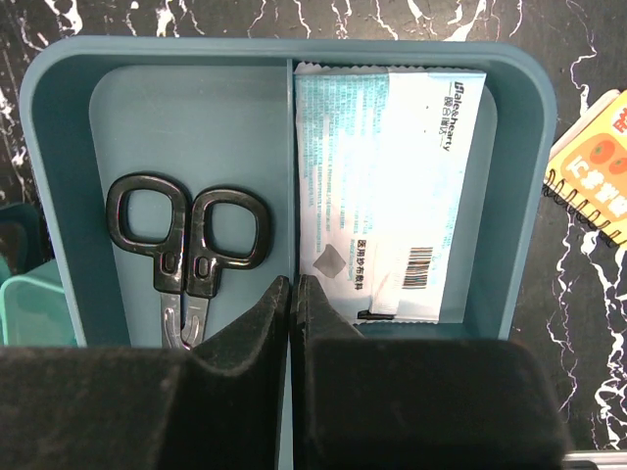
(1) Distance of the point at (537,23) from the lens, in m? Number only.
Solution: 0.273
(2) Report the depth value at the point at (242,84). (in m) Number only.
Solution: 0.119
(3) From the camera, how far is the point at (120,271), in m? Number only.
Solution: 0.156
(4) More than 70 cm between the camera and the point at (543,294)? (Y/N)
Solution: N.
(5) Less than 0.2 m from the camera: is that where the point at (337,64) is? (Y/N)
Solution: Y.
